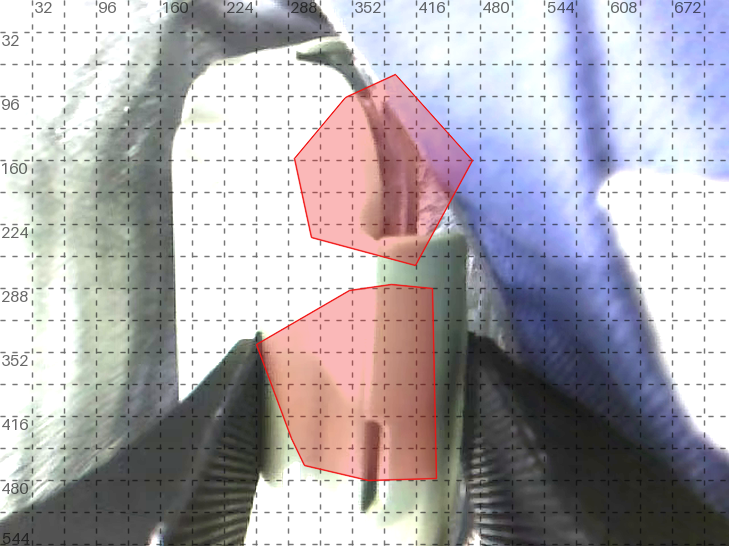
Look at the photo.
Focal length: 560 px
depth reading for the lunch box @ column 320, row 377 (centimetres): 10
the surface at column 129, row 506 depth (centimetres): 6
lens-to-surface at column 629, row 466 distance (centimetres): 7
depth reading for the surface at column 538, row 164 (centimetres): 8
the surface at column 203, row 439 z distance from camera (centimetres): 8
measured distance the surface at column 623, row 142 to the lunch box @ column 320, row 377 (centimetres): 6
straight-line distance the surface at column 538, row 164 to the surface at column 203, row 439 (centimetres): 6
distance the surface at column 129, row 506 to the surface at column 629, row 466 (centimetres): 6
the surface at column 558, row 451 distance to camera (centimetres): 8
